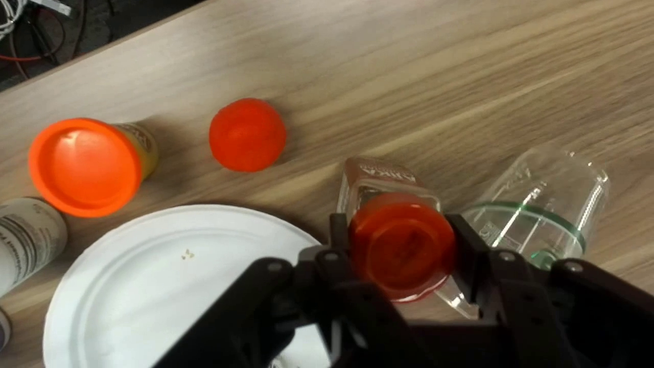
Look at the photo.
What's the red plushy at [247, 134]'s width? 4.5 cm
